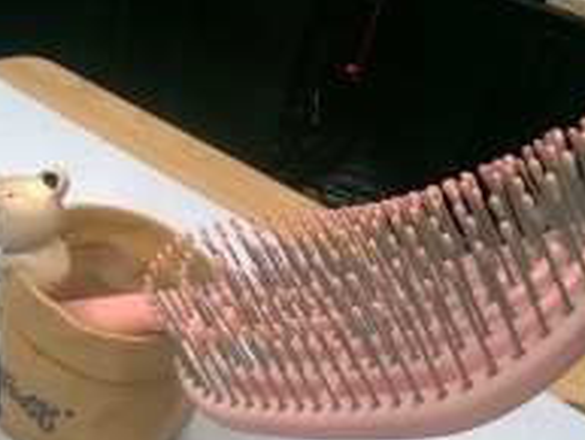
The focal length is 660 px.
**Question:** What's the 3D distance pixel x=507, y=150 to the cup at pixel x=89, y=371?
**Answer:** 1.491 m

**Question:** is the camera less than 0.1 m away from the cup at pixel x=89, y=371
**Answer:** no

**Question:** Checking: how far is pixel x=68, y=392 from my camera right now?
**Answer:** 0.204 m

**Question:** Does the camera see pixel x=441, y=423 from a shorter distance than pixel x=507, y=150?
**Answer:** yes

